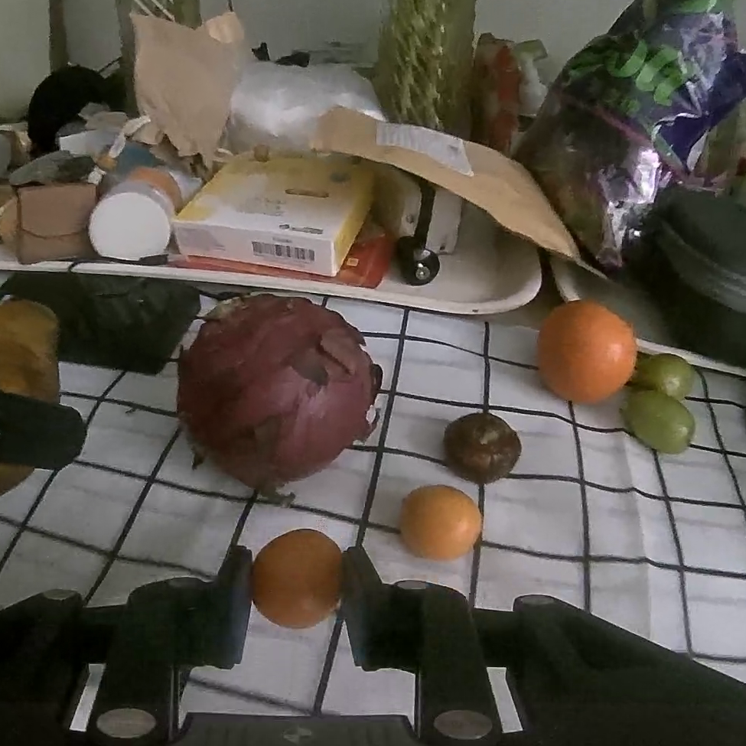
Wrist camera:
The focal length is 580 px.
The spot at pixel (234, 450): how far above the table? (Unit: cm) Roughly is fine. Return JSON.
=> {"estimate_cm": 4}
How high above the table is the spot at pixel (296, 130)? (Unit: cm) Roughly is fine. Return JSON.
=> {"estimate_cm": 6}
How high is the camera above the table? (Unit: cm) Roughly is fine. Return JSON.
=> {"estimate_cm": 19}
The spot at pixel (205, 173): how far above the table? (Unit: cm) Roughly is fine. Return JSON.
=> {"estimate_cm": 4}
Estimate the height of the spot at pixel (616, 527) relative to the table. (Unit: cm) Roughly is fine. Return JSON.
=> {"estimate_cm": 0}
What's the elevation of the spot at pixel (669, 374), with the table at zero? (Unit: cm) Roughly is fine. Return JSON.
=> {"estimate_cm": 2}
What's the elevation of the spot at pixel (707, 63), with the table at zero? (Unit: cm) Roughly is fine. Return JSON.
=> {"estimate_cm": 17}
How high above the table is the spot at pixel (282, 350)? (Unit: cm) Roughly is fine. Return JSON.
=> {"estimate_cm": 6}
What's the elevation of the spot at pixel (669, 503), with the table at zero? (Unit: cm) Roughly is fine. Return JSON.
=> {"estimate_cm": 0}
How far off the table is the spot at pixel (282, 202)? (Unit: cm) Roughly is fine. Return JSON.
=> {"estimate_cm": 3}
